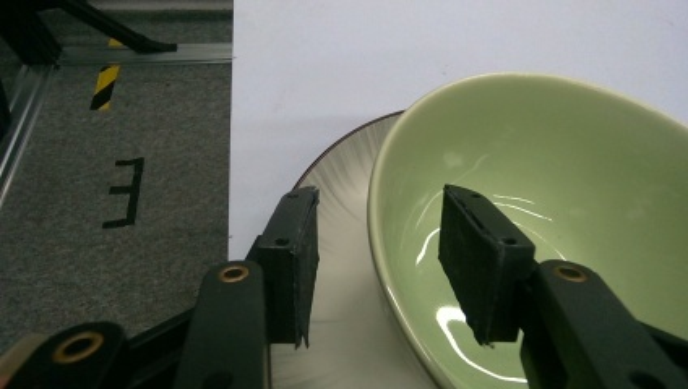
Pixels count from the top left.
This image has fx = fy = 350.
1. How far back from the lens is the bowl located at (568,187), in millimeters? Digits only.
147
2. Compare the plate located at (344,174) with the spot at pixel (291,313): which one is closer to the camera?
spot at pixel (291,313)
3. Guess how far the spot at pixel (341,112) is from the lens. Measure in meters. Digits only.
0.207
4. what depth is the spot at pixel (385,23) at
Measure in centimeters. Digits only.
25.8
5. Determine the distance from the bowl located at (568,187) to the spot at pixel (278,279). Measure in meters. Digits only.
0.132
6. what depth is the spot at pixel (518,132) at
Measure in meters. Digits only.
0.139
